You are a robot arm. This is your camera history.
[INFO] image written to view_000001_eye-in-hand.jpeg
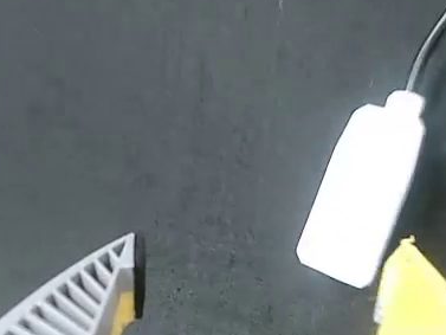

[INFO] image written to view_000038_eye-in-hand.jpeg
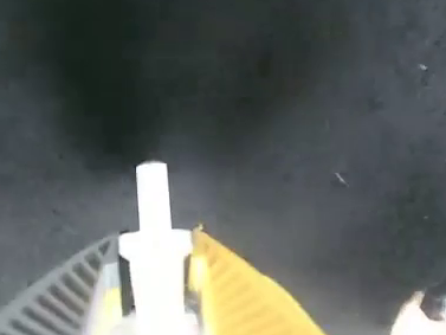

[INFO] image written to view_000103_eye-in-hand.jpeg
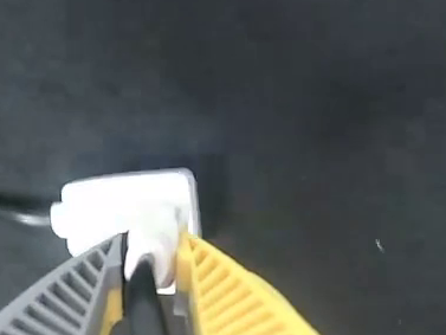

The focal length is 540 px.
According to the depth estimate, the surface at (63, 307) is 10.0 centimetres from the camera.
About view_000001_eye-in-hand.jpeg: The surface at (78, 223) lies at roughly 21.0 centimetres from the camera.
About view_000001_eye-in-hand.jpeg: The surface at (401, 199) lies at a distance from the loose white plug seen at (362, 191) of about 1.1 centimetres.
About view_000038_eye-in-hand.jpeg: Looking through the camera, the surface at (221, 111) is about 13.1 centimetres away.
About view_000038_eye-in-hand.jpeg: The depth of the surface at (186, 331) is 11.9 centimetres.
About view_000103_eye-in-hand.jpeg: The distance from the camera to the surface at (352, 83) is 20.6 centimetres.
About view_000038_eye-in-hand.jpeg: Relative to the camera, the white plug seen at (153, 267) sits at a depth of 12.0 centimetres.
